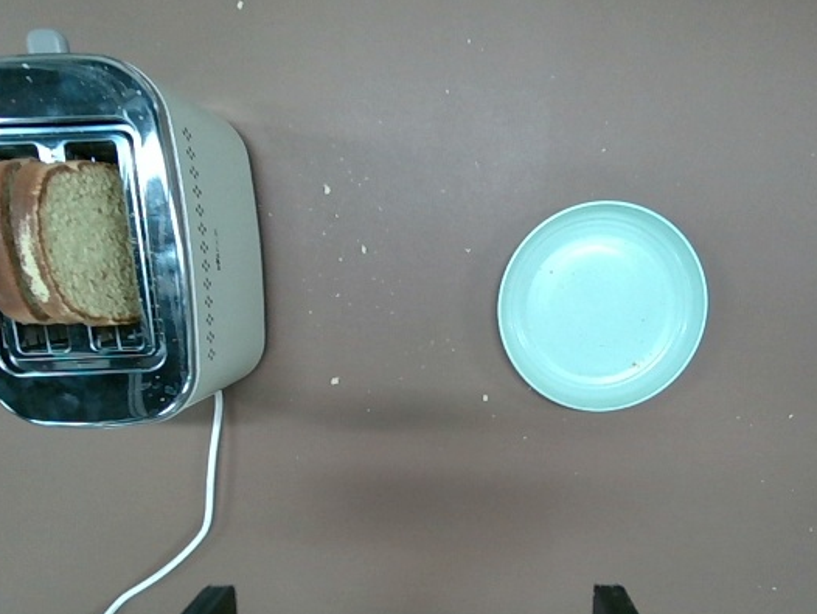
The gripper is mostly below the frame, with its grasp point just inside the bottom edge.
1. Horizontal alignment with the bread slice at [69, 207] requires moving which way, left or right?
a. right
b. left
b
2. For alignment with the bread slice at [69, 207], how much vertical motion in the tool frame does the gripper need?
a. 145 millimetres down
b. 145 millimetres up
b
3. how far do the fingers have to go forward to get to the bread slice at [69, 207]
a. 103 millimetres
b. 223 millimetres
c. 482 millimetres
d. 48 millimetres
b
